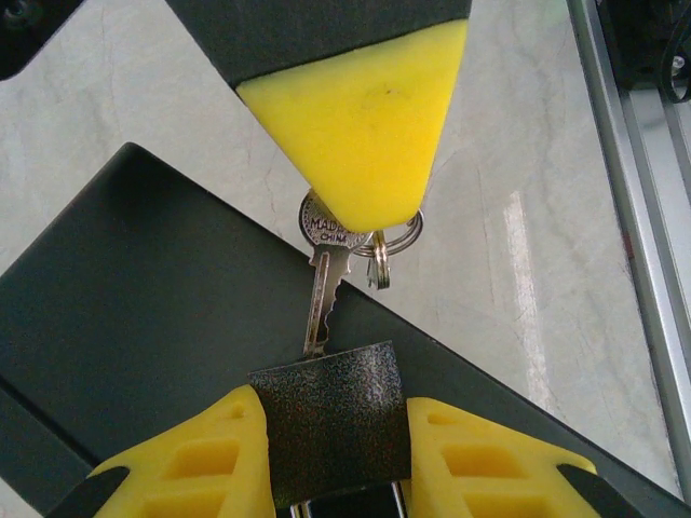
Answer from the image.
[request] The point at <618, 366> is how far from the key at <321, 297> in m? Just the number.
[reply] 0.258
[request] Is the point at <241, 472> in front of the key at <321, 297>, as seen from the camera?
[reply] Yes.
[request] How far away from the viewer does the padlock at <335, 433> sit in m? Just the number.
[reply] 0.085
[request] Straight-line distance, the point at <555, 128> to the padlock at <335, 433> in m? Just the number.
[reply] 0.309
